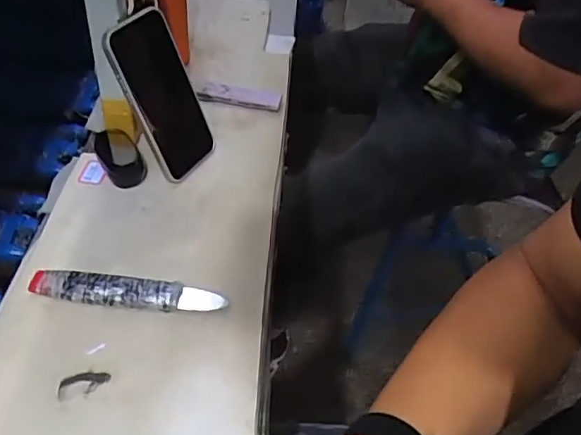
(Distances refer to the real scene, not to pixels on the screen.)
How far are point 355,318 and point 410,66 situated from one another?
1.907ft

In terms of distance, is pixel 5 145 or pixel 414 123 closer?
pixel 5 145

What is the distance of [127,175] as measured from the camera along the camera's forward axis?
1.841 feet

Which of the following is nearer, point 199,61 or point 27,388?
point 27,388

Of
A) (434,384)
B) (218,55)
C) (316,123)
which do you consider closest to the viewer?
(434,384)

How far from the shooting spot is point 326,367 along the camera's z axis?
4.075 feet

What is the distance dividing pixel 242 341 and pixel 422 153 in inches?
20.31

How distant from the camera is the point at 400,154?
0.86 m

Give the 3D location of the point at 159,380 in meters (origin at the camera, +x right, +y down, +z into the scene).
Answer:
(-0.102, 0.127, 0.429)

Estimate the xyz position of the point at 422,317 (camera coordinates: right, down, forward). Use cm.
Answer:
(30.5, 23.2, 129.3)

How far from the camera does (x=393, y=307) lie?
127.4cm

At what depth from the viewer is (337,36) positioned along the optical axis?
43.40 inches

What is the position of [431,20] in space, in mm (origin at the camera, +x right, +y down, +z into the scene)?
(201, -282, 798)

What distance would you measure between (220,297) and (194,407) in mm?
94

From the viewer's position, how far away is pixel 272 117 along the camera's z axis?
669 mm

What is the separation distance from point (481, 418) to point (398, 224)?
1.851 ft

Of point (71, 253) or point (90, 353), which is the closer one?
point (90, 353)

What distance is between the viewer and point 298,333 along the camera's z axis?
1244mm

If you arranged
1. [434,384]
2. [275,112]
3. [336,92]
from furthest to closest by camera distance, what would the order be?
1. [336,92]
2. [275,112]
3. [434,384]

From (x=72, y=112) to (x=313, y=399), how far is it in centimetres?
78.9

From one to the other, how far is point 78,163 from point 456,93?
56.9 centimetres

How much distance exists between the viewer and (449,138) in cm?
86.2

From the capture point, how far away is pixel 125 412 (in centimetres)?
40.9
